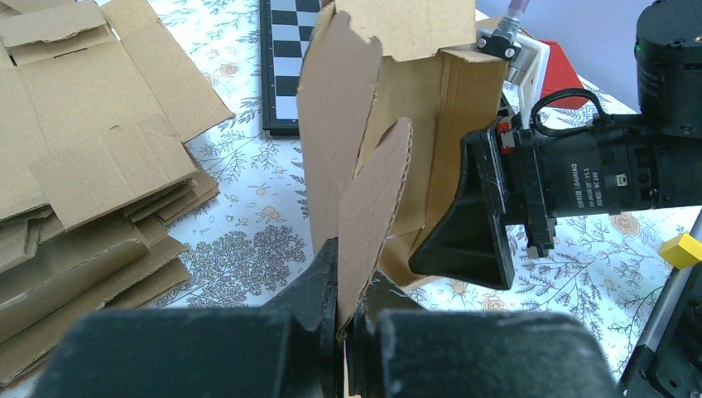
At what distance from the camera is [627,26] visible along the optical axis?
0.510 metres

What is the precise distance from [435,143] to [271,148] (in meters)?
0.193

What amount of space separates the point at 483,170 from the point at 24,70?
41.4 cm

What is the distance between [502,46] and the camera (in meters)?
0.215

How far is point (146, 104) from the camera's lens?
1.031 feet

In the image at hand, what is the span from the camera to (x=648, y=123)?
191mm

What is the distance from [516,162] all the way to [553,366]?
0.212 m

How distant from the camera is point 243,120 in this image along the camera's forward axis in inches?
15.80

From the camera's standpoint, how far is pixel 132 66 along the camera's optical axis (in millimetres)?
342

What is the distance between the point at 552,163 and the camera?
8.68 inches

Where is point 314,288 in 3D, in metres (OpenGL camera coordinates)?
(-0.009, -0.021, -0.089)

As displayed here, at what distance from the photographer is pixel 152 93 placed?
32.2 centimetres

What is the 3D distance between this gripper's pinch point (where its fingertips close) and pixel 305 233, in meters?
0.194

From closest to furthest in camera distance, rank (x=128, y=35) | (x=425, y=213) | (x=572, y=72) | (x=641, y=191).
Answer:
(x=641, y=191)
(x=425, y=213)
(x=128, y=35)
(x=572, y=72)

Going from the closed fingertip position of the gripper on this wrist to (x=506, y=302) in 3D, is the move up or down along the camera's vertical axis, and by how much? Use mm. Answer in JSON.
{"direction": "down", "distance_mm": 75}

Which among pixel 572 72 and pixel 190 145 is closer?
pixel 190 145

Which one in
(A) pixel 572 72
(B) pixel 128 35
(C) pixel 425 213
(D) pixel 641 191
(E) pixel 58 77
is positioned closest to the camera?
(D) pixel 641 191

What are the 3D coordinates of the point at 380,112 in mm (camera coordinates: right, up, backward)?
(19, 61, -239)

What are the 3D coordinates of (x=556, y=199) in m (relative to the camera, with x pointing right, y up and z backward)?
(0.129, 0.002, -0.223)

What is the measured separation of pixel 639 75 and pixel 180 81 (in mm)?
337

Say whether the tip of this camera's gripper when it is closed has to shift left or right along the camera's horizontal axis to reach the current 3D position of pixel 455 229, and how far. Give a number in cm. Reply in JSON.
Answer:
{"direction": "right", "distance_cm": 7.1}

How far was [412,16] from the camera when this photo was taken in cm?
19.6

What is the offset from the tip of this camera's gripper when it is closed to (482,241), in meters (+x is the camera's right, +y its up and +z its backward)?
(0.086, -0.006, -0.082)

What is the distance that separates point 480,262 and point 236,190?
0.773 feet

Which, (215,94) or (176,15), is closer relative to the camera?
(215,94)

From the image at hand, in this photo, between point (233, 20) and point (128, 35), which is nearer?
point (128, 35)

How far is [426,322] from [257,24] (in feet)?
1.836
